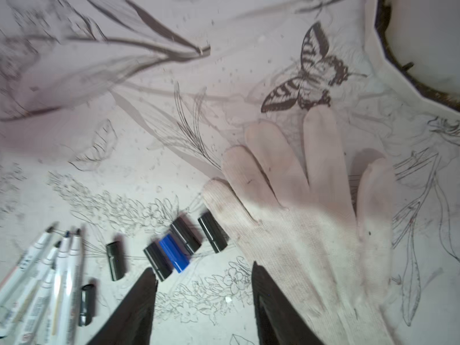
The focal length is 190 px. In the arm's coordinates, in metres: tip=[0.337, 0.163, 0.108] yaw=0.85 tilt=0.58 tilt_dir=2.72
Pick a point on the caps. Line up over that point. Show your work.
Caps: at (186, 236)
Spot straight below the gripper: (222, 236)
Offset right in the picture ≈ -0.034 m
Offset up in the picture ≈ -0.001 m
Picture right, in the arm's axes = (cos(yaw), sin(yaw)) = (cos(0.85), sin(0.85)) = (0.660, 0.751)
Picture up, in the arm's axes = (-sin(yaw), cos(yaw)) = (-0.751, 0.660)
Move = offset right * picture right + offset up * picture up = -0.034 * (0.660, 0.751) + (-0.001) * (-0.751, 0.660) = (-0.022, -0.026) m
Goal = tip + move = (0.337, 0.163) + (-0.022, -0.026) = (0.315, 0.137) m
Length of the move = sqrt((-0.022)^2 + (-0.026)^2) = 0.034 m
Lined up already (within 0.02 m)? 0.034 >= 0.02, so no
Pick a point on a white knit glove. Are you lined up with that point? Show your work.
White knit glove: at (300, 215)
Spot straight below the gripper: (222, 236)
Offset right in the picture ≈ 0.069 m
Offset up in the picture ≈ 0.020 m
Picture right, in the arm's axes = (cos(yaw), sin(yaw)) = (cos(0.85), sin(0.85)) = (0.660, 0.751)
Picture up, in the arm's axes = (-sin(yaw), cos(yaw)) = (-0.751, 0.660)
Move = offset right * picture right + offset up * picture up = 0.069 * (0.660, 0.751) + 0.020 * (-0.751, 0.660) = (0.031, 0.065) m
Goal = tip + move = (0.337, 0.163) + (0.031, 0.065) = (0.368, 0.228) m
Length of the move = sqrt(0.031^2 + 0.065^2) = 0.072 m
Lined up (within 0.02 m)? 0.072 >= 0.02, so no
